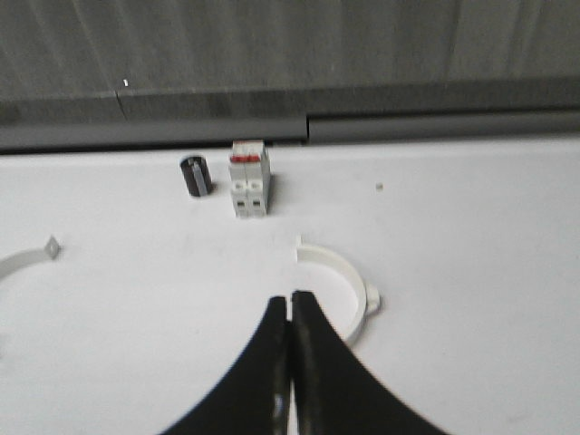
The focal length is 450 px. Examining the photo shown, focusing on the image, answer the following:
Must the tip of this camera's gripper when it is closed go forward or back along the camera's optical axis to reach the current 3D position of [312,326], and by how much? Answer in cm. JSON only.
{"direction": "back", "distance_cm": 2.3}

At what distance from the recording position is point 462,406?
334 millimetres

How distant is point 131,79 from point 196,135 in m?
0.10

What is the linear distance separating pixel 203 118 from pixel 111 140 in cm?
14.0

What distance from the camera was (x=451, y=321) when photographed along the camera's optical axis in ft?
1.27

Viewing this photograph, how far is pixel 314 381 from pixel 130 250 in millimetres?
437

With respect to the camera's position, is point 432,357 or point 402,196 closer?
point 432,357

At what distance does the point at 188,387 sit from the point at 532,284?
0.31 meters

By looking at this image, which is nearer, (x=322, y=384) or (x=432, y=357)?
(x=322, y=384)

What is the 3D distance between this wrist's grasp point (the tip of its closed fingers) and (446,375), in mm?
284

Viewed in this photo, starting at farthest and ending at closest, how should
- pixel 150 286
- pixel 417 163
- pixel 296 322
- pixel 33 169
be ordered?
pixel 33 169
pixel 417 163
pixel 150 286
pixel 296 322

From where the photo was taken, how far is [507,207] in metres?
0.48

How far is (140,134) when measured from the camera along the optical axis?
60.2cm

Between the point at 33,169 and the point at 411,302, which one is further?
the point at 33,169

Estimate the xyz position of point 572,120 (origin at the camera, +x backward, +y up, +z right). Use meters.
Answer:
(-0.555, 0.106, 0.352)

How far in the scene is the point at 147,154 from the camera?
1.978ft

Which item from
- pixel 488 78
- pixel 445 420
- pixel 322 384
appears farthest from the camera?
pixel 488 78

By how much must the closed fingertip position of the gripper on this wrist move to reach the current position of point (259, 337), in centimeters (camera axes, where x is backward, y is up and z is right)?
(2.6, 0.6, -0.9)

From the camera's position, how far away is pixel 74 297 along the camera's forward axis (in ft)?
1.43

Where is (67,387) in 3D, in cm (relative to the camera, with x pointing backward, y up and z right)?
(-36.9, -14.8, -18.0)

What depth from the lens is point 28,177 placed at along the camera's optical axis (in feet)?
1.91

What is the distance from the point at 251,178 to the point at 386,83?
19.1cm

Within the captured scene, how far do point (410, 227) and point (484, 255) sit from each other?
75 mm

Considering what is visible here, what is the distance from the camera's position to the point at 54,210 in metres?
0.53

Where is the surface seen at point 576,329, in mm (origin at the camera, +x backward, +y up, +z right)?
(-372, -101, 240)

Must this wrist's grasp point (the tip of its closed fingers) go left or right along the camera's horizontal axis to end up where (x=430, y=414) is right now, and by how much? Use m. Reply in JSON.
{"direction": "right", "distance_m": 0.102}

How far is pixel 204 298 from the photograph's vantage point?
42.3 cm
